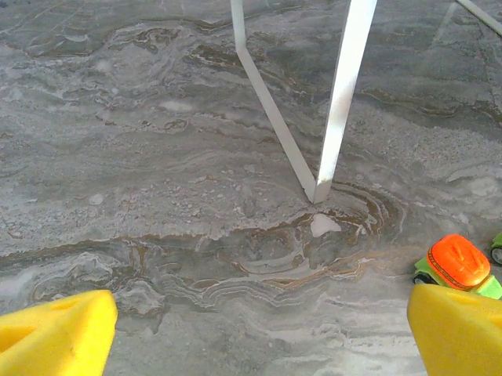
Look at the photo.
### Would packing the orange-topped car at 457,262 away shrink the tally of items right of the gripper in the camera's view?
yes

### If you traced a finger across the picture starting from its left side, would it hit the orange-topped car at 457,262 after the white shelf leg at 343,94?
yes

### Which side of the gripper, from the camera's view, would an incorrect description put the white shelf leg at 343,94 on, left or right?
left

